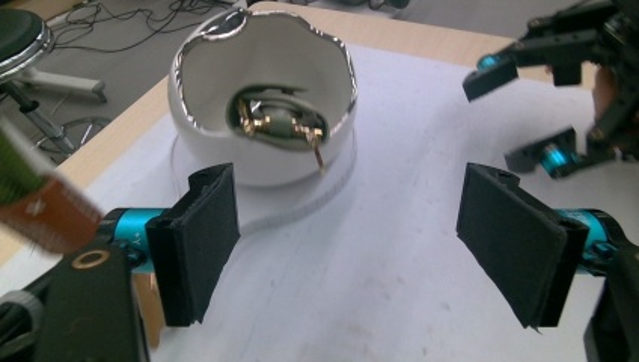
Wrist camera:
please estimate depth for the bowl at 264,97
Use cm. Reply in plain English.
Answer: Its depth is about 19.6 centimetres.
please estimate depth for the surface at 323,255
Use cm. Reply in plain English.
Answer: Its depth is about 23.7 centimetres.
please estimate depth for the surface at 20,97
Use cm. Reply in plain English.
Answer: Its depth is about 87.6 centimetres.
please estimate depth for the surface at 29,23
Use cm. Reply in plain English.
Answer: Its depth is about 76.8 centimetres.
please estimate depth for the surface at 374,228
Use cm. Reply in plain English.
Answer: Its depth is about 24.8 centimetres.
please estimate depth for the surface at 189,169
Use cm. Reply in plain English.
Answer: Its depth is about 27.8 centimetres.
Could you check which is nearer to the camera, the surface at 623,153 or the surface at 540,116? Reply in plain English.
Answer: The surface at 623,153 sits closer.
